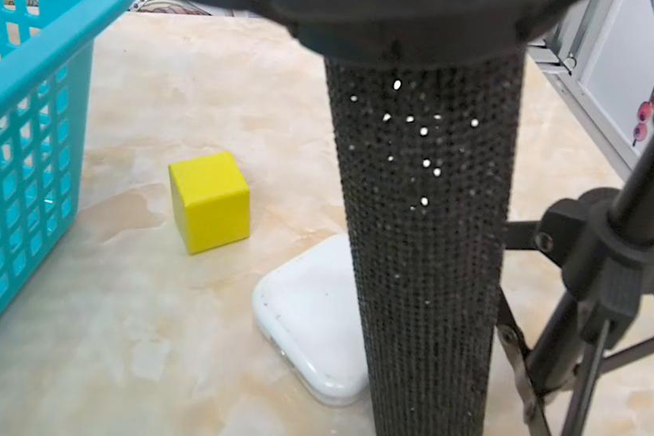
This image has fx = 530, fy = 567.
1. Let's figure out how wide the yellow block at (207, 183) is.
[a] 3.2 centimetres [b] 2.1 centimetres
a
